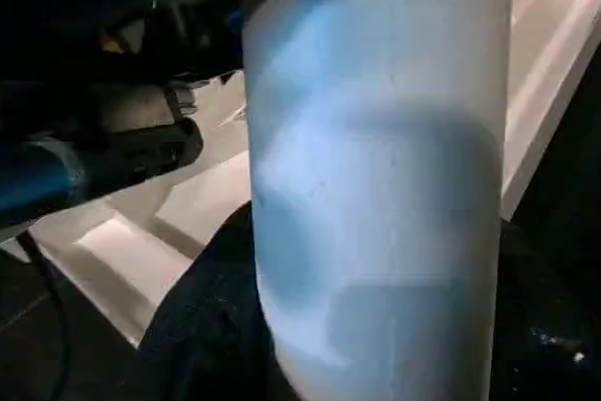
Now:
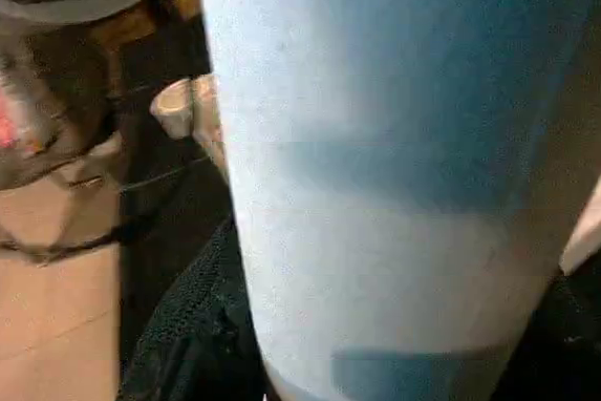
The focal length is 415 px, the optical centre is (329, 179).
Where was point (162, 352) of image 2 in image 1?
on the gripper
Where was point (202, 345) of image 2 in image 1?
on the gripper
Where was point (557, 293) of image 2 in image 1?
on the gripper
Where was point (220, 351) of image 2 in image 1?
on the gripper
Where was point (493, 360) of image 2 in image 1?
on the gripper
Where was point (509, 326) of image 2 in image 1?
on the gripper
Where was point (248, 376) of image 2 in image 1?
on the gripper
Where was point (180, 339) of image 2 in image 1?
on the gripper
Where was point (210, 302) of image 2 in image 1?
on the gripper
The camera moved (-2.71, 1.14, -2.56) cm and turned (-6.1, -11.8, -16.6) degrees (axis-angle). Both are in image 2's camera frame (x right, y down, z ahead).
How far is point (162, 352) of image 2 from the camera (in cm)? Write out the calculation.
Same point in image 1: it moves with the camera, so can't triangulate
Depth by eye ≈ 6.4 cm
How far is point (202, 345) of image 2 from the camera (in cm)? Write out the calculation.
Same point in image 1: it moves with the camera, so can't triangulate
Depth by eye ≈ 6.5 cm
